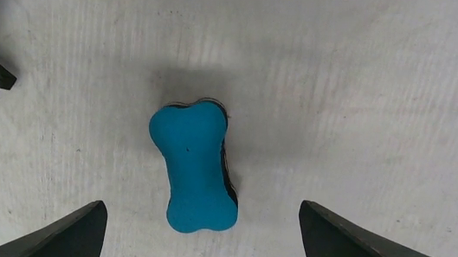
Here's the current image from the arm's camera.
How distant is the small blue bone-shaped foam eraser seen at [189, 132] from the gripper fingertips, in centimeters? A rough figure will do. 4 centimeters
